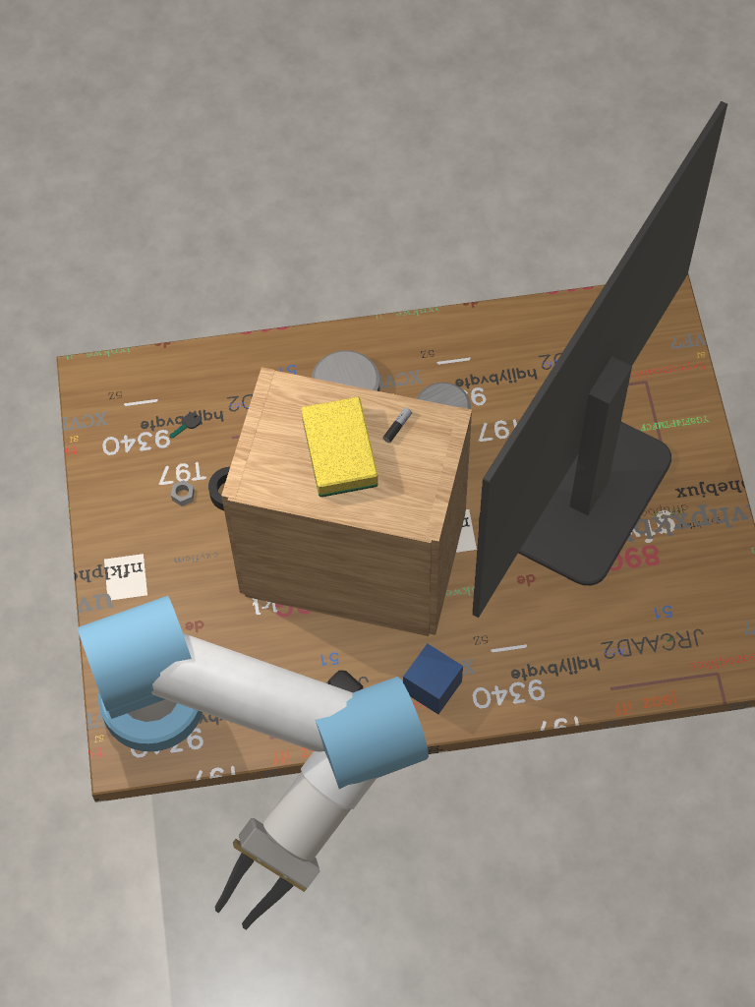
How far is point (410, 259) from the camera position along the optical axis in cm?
320.4

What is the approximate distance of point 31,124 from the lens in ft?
10.971

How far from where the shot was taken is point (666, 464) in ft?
7.627

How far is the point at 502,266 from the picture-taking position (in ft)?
10.482

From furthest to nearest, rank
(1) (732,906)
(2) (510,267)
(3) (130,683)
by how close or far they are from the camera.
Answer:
(2) (510,267), (1) (732,906), (3) (130,683)

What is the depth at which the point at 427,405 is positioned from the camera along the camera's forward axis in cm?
208.8

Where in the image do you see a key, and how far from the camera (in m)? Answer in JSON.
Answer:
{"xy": [188, 423], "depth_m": 2.367}

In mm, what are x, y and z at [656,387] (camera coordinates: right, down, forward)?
(350, -145, 2386)

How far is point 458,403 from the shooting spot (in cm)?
223.9

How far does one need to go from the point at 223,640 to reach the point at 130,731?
0.163 meters

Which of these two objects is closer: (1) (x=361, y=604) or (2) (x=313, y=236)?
(1) (x=361, y=604)

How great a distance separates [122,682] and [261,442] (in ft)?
1.053

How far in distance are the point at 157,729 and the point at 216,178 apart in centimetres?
139.8

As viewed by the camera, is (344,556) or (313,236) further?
(313,236)

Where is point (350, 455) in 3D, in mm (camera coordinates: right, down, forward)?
(-29, -51, 2030)

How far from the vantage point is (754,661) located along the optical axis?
7.272 ft

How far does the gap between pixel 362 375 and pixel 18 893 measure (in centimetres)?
94.3

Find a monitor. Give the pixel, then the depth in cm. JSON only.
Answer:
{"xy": [594, 411], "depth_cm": 208.4}

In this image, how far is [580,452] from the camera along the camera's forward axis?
2177mm
